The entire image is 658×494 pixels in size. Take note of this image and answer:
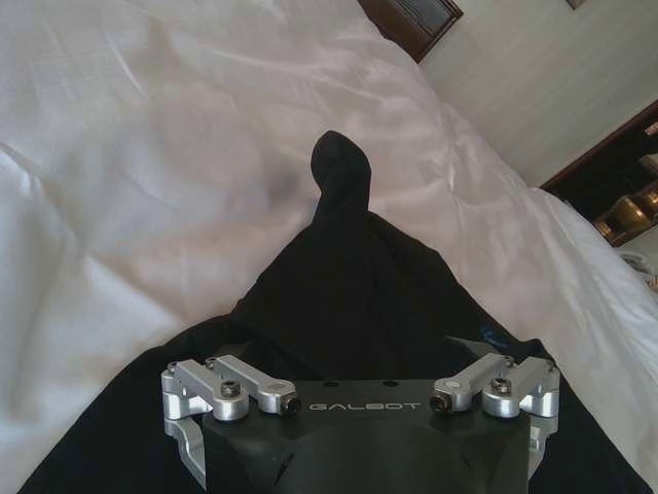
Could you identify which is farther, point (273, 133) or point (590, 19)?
point (590, 19)

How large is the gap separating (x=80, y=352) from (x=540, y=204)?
1404mm

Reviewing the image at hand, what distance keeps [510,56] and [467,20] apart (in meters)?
0.42

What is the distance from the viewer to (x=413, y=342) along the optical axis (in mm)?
302

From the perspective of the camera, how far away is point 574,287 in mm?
831

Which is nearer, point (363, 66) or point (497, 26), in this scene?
point (363, 66)

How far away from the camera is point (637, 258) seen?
2.06 metres

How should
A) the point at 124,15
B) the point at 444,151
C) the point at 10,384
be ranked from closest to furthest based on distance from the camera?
1. the point at 10,384
2. the point at 124,15
3. the point at 444,151

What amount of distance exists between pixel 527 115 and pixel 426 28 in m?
1.20

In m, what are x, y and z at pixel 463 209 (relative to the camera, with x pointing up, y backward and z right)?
(0.065, -0.622, 0.202)

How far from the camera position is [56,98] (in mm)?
187

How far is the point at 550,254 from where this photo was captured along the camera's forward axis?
90.5cm

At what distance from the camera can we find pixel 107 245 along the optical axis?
0.19m

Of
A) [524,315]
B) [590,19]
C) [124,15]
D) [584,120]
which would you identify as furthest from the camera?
[584,120]

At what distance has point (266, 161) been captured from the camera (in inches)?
12.14

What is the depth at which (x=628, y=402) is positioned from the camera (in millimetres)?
613

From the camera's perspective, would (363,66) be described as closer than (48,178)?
No

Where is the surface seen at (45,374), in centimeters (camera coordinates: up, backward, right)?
(-4.6, -15.1, -10.7)

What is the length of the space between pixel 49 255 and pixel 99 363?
5.0 centimetres

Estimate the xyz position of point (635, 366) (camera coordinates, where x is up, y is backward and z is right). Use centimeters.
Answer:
(-22.1, -77.2, 58.5)

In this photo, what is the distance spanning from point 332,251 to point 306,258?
0.02 m

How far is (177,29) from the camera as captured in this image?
1.071 ft

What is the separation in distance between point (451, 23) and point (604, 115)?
1.52m
